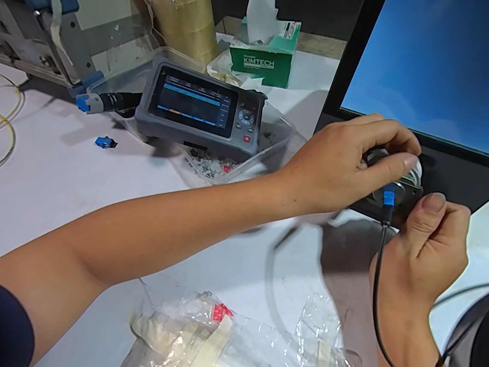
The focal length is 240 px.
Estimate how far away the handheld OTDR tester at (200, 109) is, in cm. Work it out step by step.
Edge pixels: (142, 93), (259, 135)
Actual span ~ 18.9 cm
Span in the image = sqrt((259 - 142)**2 + (135 - 93)**2) = 124 px
Depth = focal length * actual span / span in the image = 240 * 18.9 / 124 = 36.6 cm
